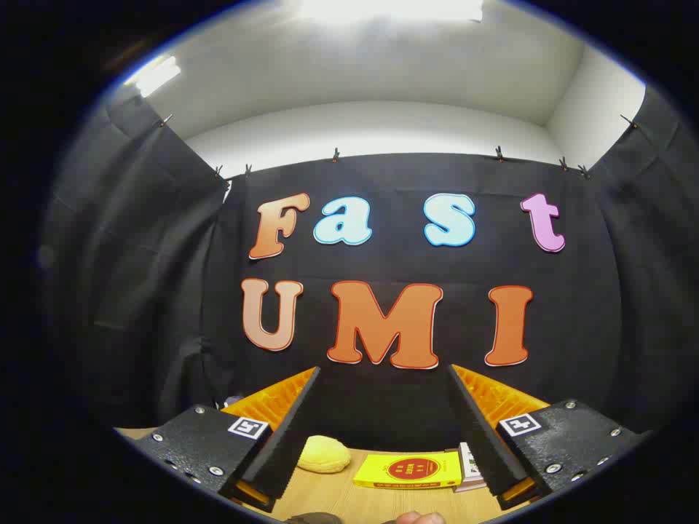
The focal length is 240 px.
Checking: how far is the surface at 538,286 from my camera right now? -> 63 cm
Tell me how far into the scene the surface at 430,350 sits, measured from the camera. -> 68 cm
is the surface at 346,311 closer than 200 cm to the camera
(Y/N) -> Y
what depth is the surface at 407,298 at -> 76 cm
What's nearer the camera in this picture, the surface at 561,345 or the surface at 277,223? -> the surface at 561,345
